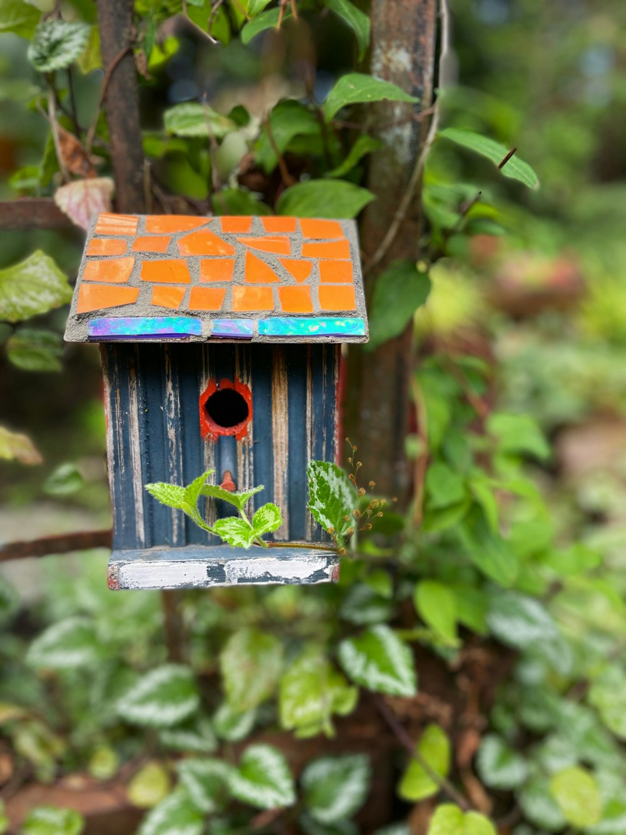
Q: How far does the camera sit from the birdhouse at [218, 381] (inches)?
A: The birdhouse at [218, 381] sits about 22.9 inches away.
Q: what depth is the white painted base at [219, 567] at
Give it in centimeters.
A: Around 56.8 centimeters.
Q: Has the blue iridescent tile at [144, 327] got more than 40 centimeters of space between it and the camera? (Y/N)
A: Y.
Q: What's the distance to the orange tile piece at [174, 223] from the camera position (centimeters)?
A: Close to 60.4 centimeters.
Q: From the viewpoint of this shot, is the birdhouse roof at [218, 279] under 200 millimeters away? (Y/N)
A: N.
